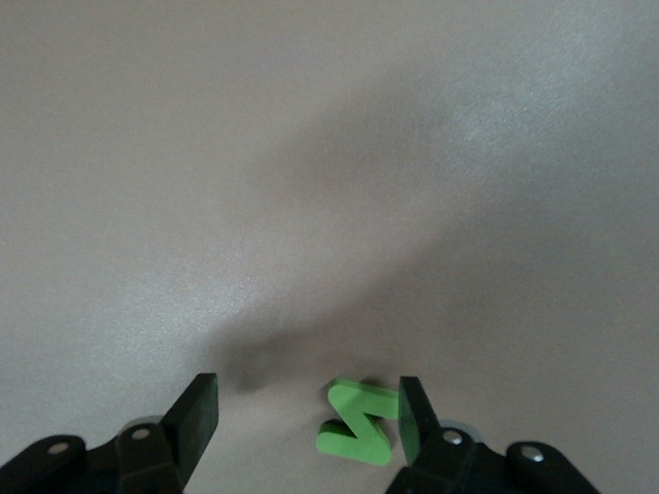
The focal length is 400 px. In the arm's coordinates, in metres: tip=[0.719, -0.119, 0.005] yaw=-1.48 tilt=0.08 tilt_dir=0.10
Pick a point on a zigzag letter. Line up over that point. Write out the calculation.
Zigzag letter: pixel (359, 424)
Spot straight below the gripper: (308, 394)
Gap right in the image ≈ 0.021 m
Gap up in the image ≈ -0.010 m
Image right, in the arm's axes = (cos(yaw), sin(yaw)) = (cos(-1.48), sin(-1.48)) = (0.091, -0.996)
Image up, in the arm's axes = (-sin(yaw), cos(yaw)) = (0.996, 0.091)
Move = gap right × image right + gap up × image up = 0.021 × (0.091, -0.996) + (-0.010) × (0.996, 0.091) = (-0.008, -0.022) m
Target = tip + move = (0.719, -0.119) + (-0.008, -0.022) = (0.711, -0.141) m
Length of the move = √((-0.008)² + (-0.022)²) = 0.023 m
Lined up to begin with (within 0.02 m)? 0.023 ≥ 0.02, so no
